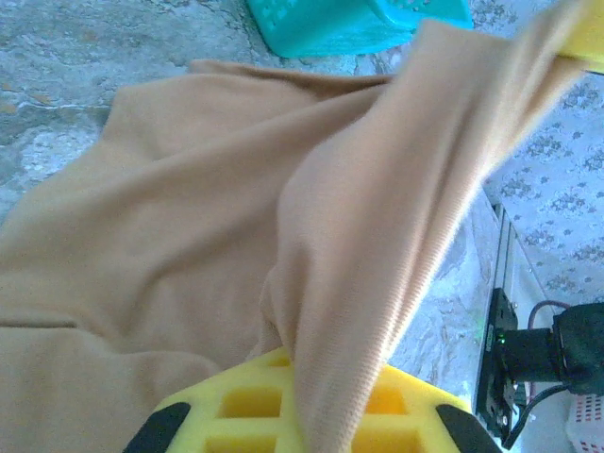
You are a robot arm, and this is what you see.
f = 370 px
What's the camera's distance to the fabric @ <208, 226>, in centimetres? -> 18.0 cm, roughly.
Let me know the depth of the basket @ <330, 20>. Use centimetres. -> Approximately 24.7 cm.
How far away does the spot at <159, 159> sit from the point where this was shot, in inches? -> 7.2 in.
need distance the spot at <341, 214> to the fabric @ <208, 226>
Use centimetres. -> They're about 12.1 cm apart.
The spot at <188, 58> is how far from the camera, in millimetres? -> I'd estimate 237 mm.
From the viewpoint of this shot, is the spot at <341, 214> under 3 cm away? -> No.
